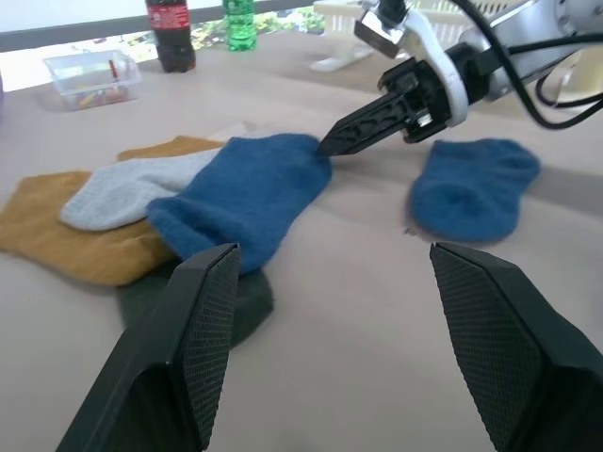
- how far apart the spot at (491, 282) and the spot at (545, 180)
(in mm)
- 280 millimetres
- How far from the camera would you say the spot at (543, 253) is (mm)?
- 227 millimetres
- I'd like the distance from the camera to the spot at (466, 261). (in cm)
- 8 centimetres
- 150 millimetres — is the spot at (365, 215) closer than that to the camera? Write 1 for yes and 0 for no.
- 0
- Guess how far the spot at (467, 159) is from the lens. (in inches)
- 12 inches
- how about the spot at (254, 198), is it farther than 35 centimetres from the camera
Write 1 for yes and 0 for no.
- 0
